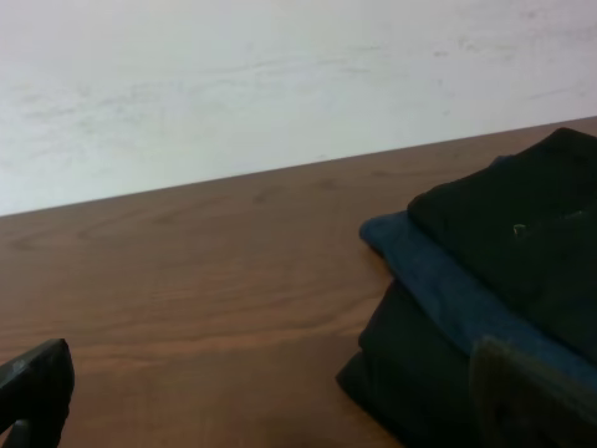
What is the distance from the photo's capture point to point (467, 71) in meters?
0.592

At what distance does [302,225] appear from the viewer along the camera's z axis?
469 mm

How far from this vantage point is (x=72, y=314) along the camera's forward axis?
0.376 meters

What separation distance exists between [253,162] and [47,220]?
1.024ft

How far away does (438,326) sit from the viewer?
30.3 cm

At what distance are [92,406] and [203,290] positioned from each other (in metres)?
0.136

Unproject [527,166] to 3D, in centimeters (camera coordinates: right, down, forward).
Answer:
(22.4, -5.7, 41.1)

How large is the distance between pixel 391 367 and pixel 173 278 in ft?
0.772

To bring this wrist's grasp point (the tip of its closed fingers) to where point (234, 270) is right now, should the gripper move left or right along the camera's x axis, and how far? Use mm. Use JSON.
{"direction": "left", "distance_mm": 58}

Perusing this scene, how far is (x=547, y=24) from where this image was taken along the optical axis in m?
0.577

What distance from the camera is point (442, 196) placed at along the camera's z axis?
1.267ft

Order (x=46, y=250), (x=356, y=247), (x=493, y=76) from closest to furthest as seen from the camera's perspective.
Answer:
1. (x=356, y=247)
2. (x=46, y=250)
3. (x=493, y=76)

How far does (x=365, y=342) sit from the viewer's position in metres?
0.306

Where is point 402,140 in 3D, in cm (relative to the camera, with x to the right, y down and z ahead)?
(15.6, -12.8, 62.6)

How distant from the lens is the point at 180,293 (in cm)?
38.8

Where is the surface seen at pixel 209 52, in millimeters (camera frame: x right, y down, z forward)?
(-116, -221, 512)

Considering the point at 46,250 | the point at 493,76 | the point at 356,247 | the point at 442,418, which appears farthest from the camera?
the point at 493,76

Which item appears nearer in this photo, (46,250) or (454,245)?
(454,245)

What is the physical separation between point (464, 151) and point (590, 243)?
0.310 metres

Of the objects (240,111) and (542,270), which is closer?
(542,270)

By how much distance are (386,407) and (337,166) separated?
39.5 cm

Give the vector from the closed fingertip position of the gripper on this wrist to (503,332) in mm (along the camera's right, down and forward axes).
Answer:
(137, 35, 172)

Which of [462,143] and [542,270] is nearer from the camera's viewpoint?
[542,270]

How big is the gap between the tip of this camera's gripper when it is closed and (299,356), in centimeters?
22.5

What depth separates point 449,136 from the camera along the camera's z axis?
638 mm

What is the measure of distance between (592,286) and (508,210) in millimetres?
92

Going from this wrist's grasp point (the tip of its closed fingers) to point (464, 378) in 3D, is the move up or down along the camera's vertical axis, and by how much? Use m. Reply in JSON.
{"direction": "down", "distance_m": 0.065}
